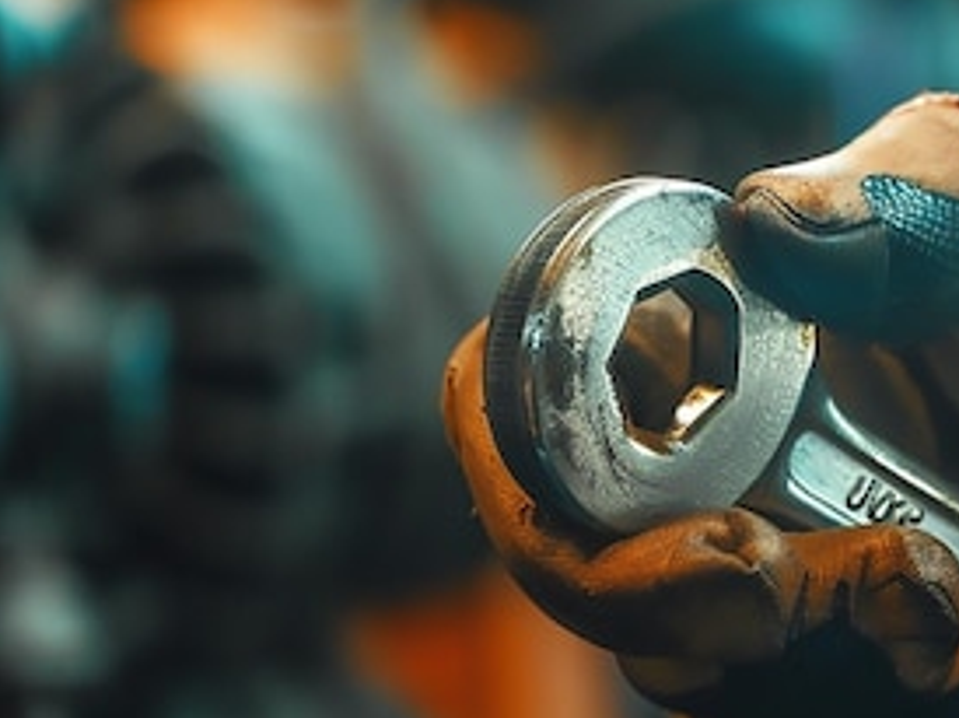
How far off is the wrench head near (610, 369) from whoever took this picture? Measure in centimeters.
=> The camera is 51.0 cm from the wrench head near (610, 369).
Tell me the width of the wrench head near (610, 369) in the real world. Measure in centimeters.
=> About 5.1 cm, judging by the image.
